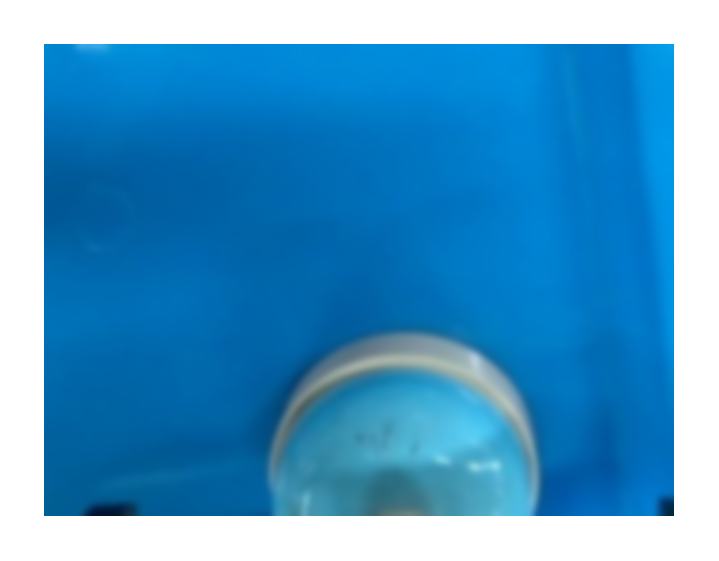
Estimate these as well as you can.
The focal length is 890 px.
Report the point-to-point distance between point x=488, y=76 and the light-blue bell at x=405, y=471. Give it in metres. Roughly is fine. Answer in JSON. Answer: {"value_m": 0.09}
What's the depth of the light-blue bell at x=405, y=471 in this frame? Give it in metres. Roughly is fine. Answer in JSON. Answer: {"value_m": 0.19}
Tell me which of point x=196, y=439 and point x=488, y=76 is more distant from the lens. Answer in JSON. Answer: {"value": "point x=196, y=439"}
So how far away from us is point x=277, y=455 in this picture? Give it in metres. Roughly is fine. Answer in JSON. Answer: {"value_m": 0.21}
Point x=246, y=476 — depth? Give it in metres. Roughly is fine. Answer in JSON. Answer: {"value_m": 0.23}
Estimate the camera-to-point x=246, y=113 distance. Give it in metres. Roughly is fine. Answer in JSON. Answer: {"value_m": 0.20}
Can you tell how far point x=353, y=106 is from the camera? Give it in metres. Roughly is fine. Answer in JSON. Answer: {"value_m": 0.20}
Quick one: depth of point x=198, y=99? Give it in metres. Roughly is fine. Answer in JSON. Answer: {"value_m": 0.20}
